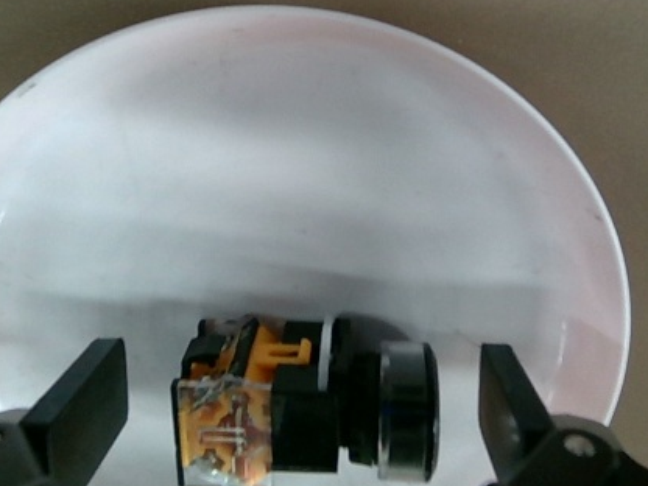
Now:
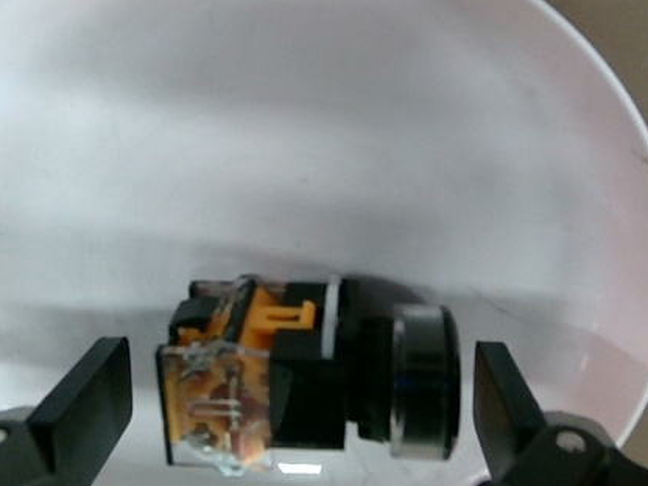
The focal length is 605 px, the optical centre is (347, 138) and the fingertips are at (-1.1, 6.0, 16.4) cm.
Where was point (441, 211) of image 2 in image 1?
[423, 258]
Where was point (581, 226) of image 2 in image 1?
[546, 270]
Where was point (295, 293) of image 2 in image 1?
[293, 331]
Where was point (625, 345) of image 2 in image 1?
[587, 376]
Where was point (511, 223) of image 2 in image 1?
[485, 268]
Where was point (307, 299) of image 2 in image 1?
[304, 337]
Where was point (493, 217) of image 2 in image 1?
[468, 263]
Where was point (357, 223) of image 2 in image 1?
[349, 268]
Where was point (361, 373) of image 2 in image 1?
[352, 403]
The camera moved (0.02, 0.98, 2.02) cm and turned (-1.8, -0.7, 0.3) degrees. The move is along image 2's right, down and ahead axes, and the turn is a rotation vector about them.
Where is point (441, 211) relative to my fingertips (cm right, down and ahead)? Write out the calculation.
Match in image 1: (423, 258)
Lens distortion: small
Corrected for the turn = (423, 258) rotated by (1.8, 0.7, -0.3) degrees = (431, 238)
Parallax in y = 238 − 211 = 27 px
Pixels from centre = 238 − 138 = 100 px
Depth = (focal length × move down − pixels from centre × move ahead) ÷ parallax = (605 × 0.98 − 100 × 2.02) ÷ 27 = (592.9 − 202) ÷ 27 = 390.9 ÷ 27 = 14.5 cm
Right of the camera = (x − centre x) × depth ÷ focal length = (441 − 347) × 14.5 ÷ 605 = 2.3 cm
Down from the camera = (y − centre y) × depth ÷ focal length = (211 − 138) × 14.5 ÷ 605 = 1.7 cm
Offset = (right, down, depth) − fingertips = (2.3, 1.7, 14.5) − (-1.1, 6.0, 16.4) = (3.4, -4.3, -1.9) cm
Between the fingers? no
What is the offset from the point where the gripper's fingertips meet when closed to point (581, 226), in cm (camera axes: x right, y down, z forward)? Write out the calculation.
Match in image 1: (546, 270)
Lens distortion: small
Corrected for the turn = (546, 270) rotated by (1.8, 0.7, -0.3) degrees = (554, 250)
Parallax in x = 554 − 581 = -27 px
Pixels from centre = 554 − 347 = 207 px
Depth = (focal length × move right − pixels from centre × move ahead) ÷ parallax = (605 × 0.02 − 207 × 2.02) ÷ (-27) = (12.1 − 418.14) ÷ (-27) = -406.04 ÷ (-27) = 15.0 cm
Right of the camera = (x − centre x) × depth ÷ focal length = (581 − 347) × 15.0 ÷ 605 = 5.8 cm
Down from the camera = (y − centre y) × depth ÷ focal length = (226 − 138) × 15.0 ÷ 605 = 2.2 cm
Offset = (right, down, depth) − fingertips = (5.8, 2.2, 15.0) − (-1.1, 6.0, 16.4) = (6.9, -3.8, -1.4) cm
Between the fingers? no
